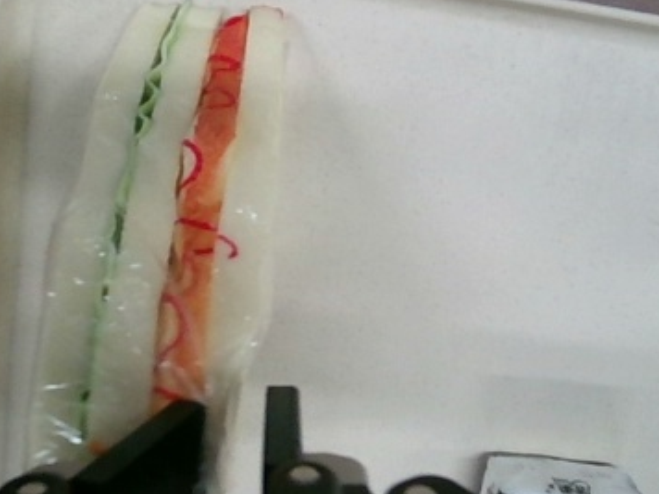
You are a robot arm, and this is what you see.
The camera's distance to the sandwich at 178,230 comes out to 17.1 centimetres.
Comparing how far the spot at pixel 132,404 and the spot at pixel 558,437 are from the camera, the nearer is the spot at pixel 132,404.
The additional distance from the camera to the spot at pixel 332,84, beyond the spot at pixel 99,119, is 5.2 centimetres.
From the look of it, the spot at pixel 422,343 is 26.5 centimetres from the camera.
